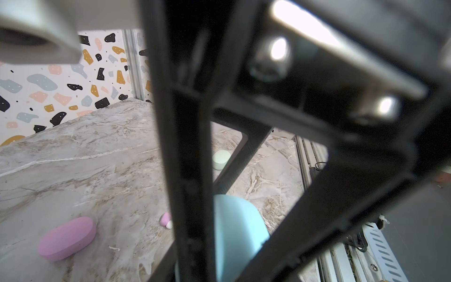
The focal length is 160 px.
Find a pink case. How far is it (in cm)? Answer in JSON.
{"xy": [67, 239], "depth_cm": 21.8}
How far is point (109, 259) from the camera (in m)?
0.226
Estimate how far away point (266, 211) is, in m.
0.327
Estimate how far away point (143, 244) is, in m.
0.248
